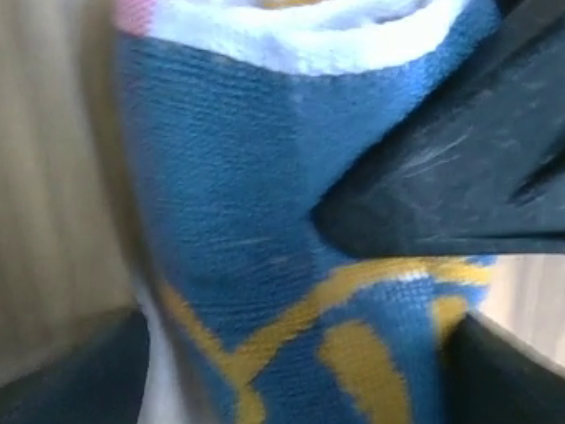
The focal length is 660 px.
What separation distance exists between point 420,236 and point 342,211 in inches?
0.55

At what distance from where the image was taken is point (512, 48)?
0.319 feet

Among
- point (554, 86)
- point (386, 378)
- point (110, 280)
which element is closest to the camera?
point (554, 86)

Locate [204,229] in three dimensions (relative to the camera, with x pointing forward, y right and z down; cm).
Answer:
(11.8, -1.4, 0.3)

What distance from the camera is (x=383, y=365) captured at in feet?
0.393

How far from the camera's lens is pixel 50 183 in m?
0.133

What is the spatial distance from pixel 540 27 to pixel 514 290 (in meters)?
0.121

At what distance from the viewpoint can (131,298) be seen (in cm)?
14.8

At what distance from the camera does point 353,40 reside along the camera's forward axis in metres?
0.102

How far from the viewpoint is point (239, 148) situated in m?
0.112

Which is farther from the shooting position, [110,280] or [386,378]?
[110,280]

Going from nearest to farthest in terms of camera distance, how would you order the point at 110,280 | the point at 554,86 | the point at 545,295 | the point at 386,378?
the point at 554,86 < the point at 386,378 < the point at 110,280 < the point at 545,295

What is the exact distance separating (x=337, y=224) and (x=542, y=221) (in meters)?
0.035

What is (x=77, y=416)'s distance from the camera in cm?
9.9

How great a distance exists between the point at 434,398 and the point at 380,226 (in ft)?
0.128

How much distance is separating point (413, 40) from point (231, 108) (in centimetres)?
3.1

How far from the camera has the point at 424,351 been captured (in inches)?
4.78

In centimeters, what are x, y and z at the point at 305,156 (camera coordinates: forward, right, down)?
(11.2, 0.4, -0.9)

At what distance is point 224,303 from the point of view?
123mm

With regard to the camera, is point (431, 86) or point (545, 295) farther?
point (545, 295)

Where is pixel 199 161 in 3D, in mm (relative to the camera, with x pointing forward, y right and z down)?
(114, -14, -9)

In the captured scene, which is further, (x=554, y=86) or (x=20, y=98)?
(x=20, y=98)
